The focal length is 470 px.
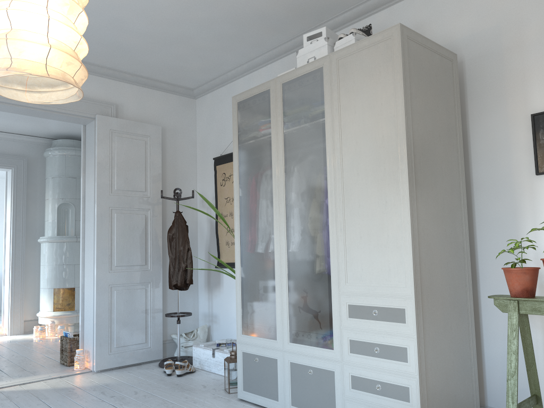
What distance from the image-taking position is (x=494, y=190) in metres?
2.77

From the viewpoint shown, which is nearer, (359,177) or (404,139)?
(404,139)

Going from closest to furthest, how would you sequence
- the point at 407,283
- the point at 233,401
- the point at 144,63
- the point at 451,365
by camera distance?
the point at 407,283
the point at 451,365
the point at 233,401
the point at 144,63

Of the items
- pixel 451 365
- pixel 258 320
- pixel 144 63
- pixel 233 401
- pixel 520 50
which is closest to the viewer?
pixel 451 365

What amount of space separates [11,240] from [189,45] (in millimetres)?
4274

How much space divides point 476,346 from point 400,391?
2.47 feet

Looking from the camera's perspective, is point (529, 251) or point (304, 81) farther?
point (304, 81)

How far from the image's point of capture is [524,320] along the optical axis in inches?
88.5

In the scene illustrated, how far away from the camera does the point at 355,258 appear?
2586mm

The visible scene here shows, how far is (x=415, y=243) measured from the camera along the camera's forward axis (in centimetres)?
236

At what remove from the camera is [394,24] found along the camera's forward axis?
3337mm

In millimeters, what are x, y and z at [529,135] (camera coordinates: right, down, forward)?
(1443, -434, 2641)

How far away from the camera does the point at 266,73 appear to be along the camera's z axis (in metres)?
4.35

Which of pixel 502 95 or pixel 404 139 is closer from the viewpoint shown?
pixel 404 139

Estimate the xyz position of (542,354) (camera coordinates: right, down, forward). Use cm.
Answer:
(146, 77, 255)

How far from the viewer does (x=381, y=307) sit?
2.45 meters

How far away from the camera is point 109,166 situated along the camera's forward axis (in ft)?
14.5

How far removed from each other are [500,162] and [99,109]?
3483mm

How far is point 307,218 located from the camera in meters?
5.19

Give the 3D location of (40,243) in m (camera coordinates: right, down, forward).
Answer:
(-3.37, 0.45, 6.86)

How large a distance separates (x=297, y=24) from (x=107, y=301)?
292 centimetres

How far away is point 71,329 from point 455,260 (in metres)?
5.53

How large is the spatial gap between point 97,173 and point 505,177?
337 cm
